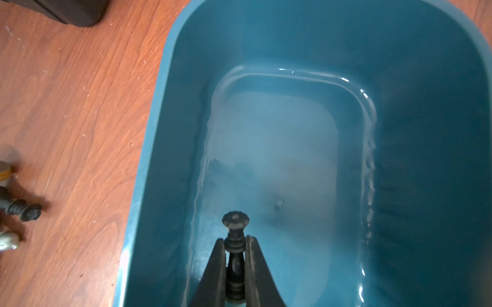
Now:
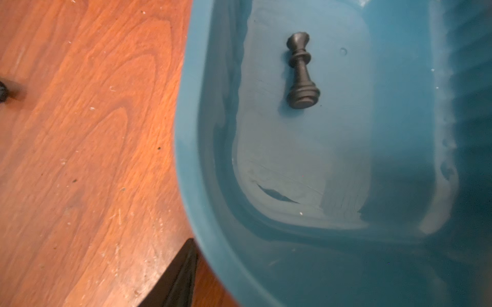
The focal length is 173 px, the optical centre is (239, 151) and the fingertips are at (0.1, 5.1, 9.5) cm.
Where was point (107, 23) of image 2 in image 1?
[106, 153]
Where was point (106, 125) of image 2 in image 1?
[103, 235]
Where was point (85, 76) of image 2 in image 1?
[90, 196]
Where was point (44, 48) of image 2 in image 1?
[64, 173]
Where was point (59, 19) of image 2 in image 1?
[74, 150]
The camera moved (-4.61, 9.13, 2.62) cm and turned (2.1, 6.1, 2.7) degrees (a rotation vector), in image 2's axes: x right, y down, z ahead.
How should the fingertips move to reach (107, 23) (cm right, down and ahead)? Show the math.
Same point in image 1: (106, 153)
Lens distortion: small
Corrected for the turn = (106, 153) rotated by (-2.1, -6.1, -2.7) degrees = (74, 167)
Disparity in y = 167 - 23 = 144 px
Pixels from centre = 167 - 151 = 16 px
Depth = (focal length * move down - pixels from centre * move ahead) / disparity = (173 * 9.13 - 16 * 2.62) / 144 = (1579.49 - 41.92) / 144 = 1537.57 / 144 = 10.7 cm
Right of the camera ~ -8.2 cm
Down from the camera ~ -7.5 cm
From the fingertips = (right, down, depth) - fingertips = (-8.2, -7.5, 10.7) - (0.1, 5.1, 9.5) = (-8.3, -12.6, 1.2) cm
Is that point where the fingertips would close? no
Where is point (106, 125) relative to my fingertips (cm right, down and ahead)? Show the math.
Same point in image 1: (103, 235)
Lens distortion: small
Corrected for the turn = (103, 235) rotated by (-2.1, -6.1, -2.7) degrees = (72, 259)
Disparity in y = 259 - 125 = 134 px
Pixels from centre = 259 - 151 = 108 px
Depth = (focal length * move down - pixels from centre * move ahead) / disparity = (173 * 9.13 - 108 * 2.62) / 134 = (1579.49 - 282.96) / 134 = 1296.53 / 134 = 9.7 cm
Right of the camera = (x - centre x) * depth / focal length = (106 - 239) * 9.7 / 173 = -7.5 cm
Down from the camera = (y - centre y) * depth / focal length = (125 - 151) * 9.7 / 173 = -1.5 cm
From the fingertips = (right, down, depth) - fingertips = (-7.5, -1.5, 9.7) - (0.1, 5.1, 9.5) = (-7.6, -6.6, 0.2) cm
Is that point where the fingertips would close? no
